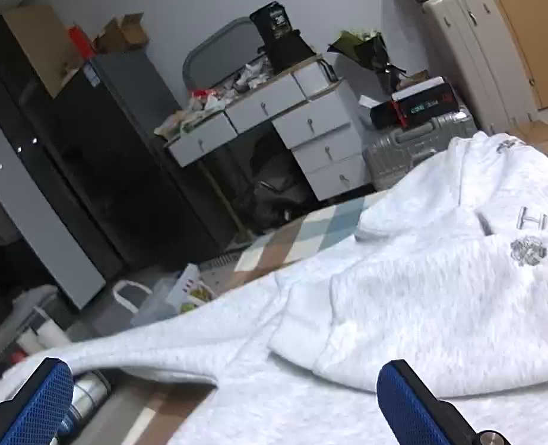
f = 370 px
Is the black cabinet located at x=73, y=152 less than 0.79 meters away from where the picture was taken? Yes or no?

No.

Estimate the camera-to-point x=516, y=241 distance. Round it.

0.3 meters.

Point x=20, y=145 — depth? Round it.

2.1 meters.

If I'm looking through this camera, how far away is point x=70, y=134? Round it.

1.8 meters.

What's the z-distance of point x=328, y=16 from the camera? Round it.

1.6 meters.

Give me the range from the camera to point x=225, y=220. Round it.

2.0 meters.

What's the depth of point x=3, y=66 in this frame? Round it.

1.8 meters.

